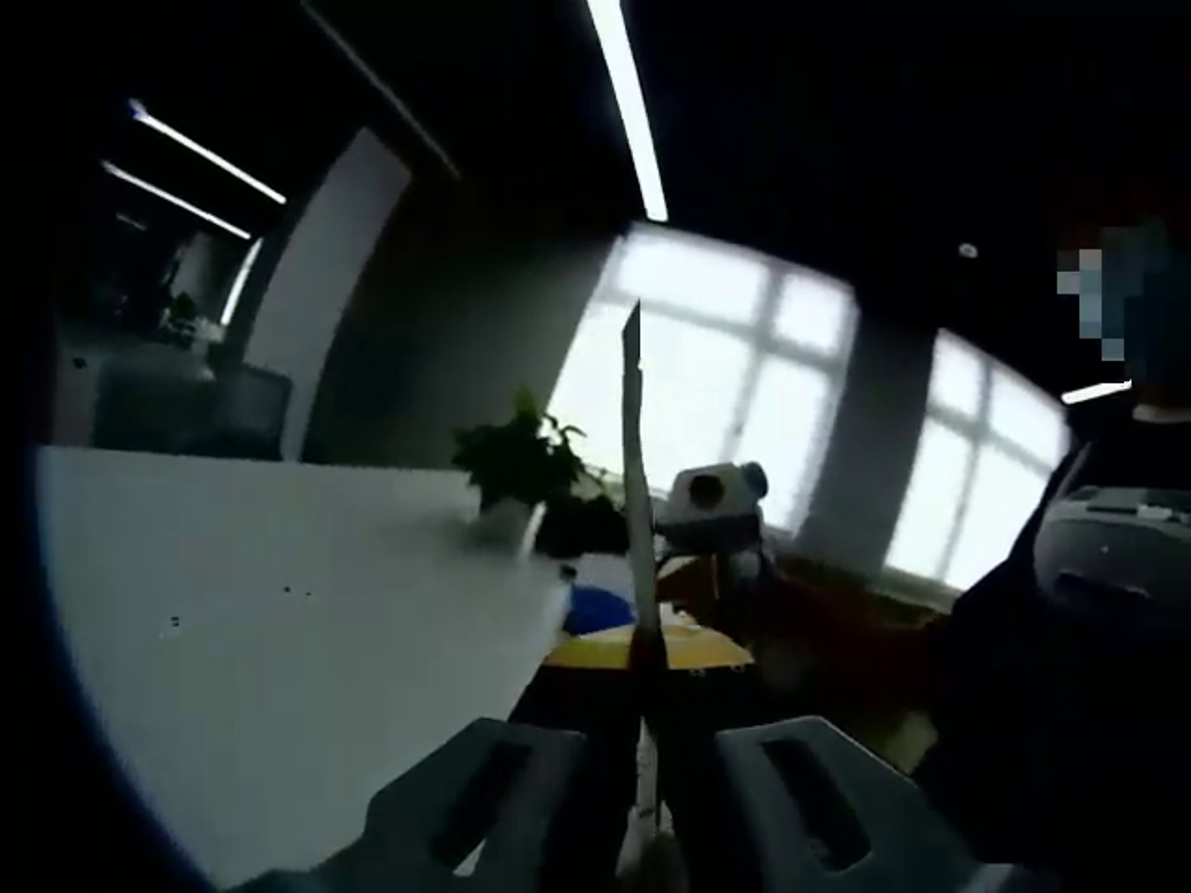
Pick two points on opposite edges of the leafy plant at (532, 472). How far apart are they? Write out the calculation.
Real size ≈ 22.7 cm
Opposite edges: (500, 425), (550, 499)
Size in pixels = √((550 − 500)² + (499 − 425)²) = 89 px
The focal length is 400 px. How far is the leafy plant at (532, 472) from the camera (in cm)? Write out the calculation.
Depth = focal length × real size ÷ size in pixels = 400 × 22.7 ÷ 89 = 102.0 cm
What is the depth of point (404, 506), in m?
0.902
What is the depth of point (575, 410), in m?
2.412
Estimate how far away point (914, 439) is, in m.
2.124
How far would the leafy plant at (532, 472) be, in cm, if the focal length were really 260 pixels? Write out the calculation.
Depth = focal length × real size ÷ size in pixels = 260 × 22.7 ÷ 89 = 66.3 cm
